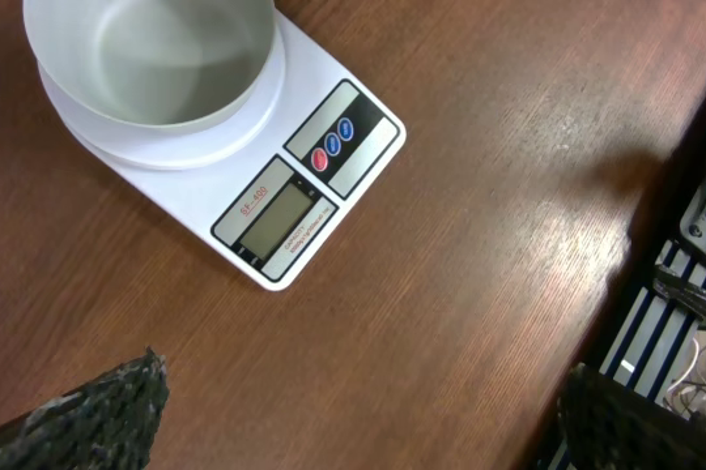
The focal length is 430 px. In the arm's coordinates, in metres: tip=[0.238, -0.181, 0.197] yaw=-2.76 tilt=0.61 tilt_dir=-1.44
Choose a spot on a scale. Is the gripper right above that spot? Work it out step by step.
Scale: pixel (313, 136)
Going straight down, the gripper lands at: (319, 320)
Offset right in the picture: about -0.009 m
Offset up in the picture: about 0.126 m
Picture right, in the arm's axes = (cos(yaw), sin(yaw)) = (cos(-2.76), sin(-2.76)) = (-0.928, -0.372)
Picture up, in the arm's axes = (-sin(yaw), cos(yaw)) = (0.372, -0.928)
Move = offset right * picture right + offset up * picture up = -0.009 * (-0.928, -0.372) + 0.126 * (0.372, -0.928) = (0.055, -0.114) m
Target = tip + move = (0.238, -0.181) + (0.055, -0.114) = (0.293, -0.295) m
Length of the move = sqrt(0.055^2 + (-0.114)^2) = 0.127 m
Lined up (within 0.02 m)? 0.127 >= 0.02, so no
